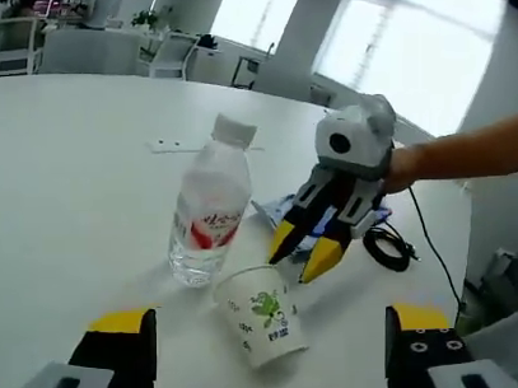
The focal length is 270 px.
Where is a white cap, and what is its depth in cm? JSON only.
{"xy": [233, 132], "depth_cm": 19.1}
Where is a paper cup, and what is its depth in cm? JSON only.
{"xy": [256, 307], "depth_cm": 20.6}
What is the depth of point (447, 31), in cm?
180.6
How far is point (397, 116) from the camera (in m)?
2.328
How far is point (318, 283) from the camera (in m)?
0.334
